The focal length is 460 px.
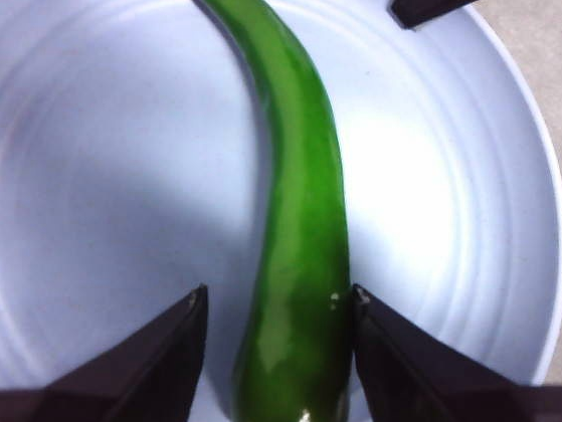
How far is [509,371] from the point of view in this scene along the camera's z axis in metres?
0.175

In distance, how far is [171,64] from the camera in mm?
188

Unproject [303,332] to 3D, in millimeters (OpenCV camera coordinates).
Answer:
(6, 33, 124)

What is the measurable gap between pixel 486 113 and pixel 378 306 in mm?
118

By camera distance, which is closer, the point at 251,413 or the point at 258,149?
the point at 251,413

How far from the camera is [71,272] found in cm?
16.6

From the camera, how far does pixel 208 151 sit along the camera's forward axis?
0.608ft

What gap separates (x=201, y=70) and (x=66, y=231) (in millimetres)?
83

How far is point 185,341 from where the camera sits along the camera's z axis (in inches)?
4.23

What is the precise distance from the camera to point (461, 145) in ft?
0.634

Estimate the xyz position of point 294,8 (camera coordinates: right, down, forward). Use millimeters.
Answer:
(6, -89, 200)

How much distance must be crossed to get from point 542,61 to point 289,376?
0.277 metres

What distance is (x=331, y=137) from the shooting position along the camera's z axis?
0.519 feet

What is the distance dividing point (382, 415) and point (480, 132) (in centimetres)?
13.3

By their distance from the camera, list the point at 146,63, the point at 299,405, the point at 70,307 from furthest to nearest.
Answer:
the point at 146,63
the point at 70,307
the point at 299,405

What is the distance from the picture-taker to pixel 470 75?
193 millimetres

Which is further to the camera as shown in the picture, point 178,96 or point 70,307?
point 178,96

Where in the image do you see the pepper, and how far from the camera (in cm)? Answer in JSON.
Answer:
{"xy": [297, 258], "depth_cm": 13.4}
